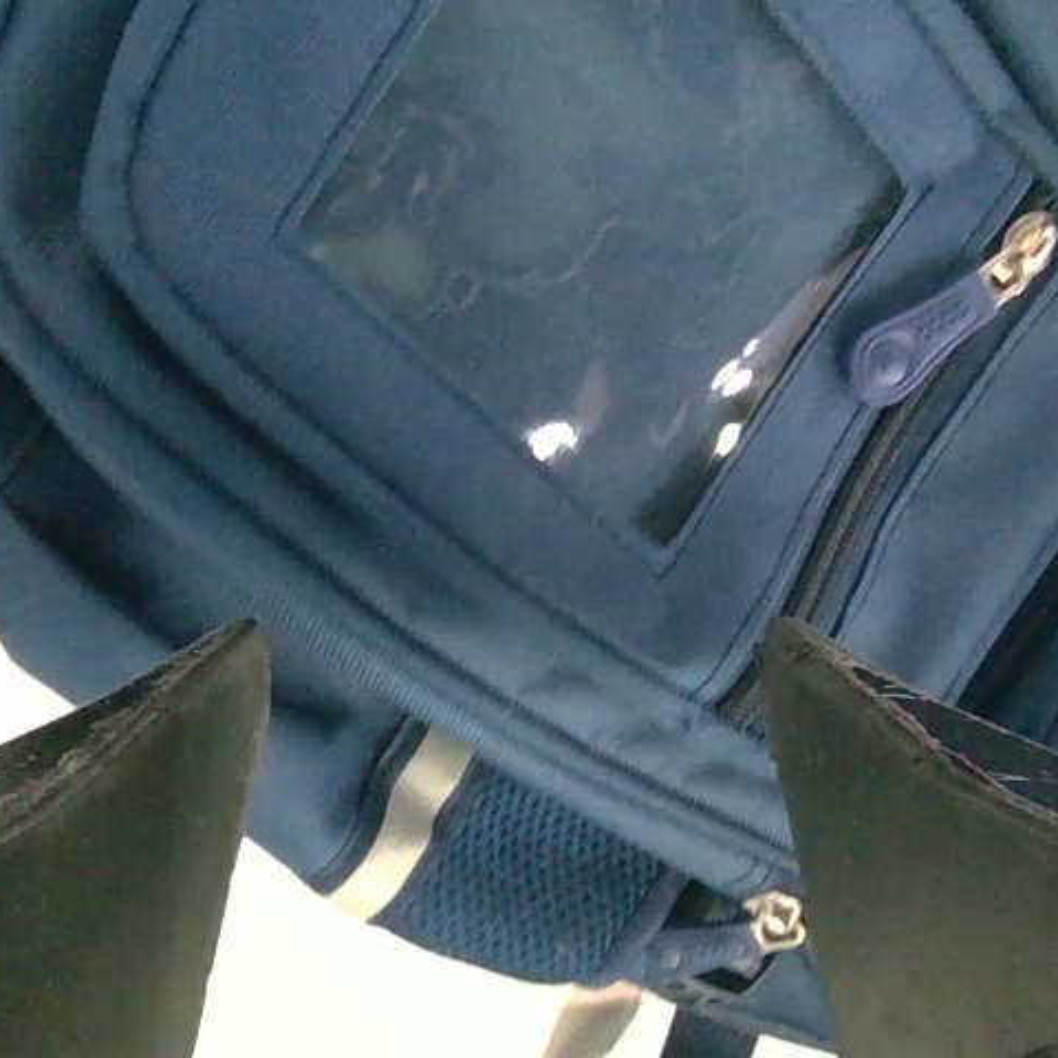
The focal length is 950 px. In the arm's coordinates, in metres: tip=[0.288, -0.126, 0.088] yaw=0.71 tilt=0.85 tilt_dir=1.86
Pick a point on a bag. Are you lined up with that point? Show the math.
Bag: pixel (514, 342)
Spot straight below the gripper: (492, 634)
Gap right in the picture: about 0.005 m
Gap up in the picture: about 0.047 m
Picture right, in the arm's axes = (cos(yaw), sin(yaw)) = (cos(0.71), sin(0.71)) = (0.758, 0.652)
Picture up, in the arm's axes = (-sin(yaw), cos(yaw)) = (-0.652, 0.758)
Move = gap right * picture right + gap up * picture up = 0.005 * (0.758, 0.652) + 0.047 * (-0.652, 0.758) = (-0.027, 0.039) m
New position = tip + move = (0.288, -0.126) + (-0.027, 0.039) = (0.261, -0.087) m
Length of the move = sqrt((-0.027)^2 + 0.039^2) = 0.047 m
Lined up (within 0.02 m)? 0.047 >= 0.02, so no
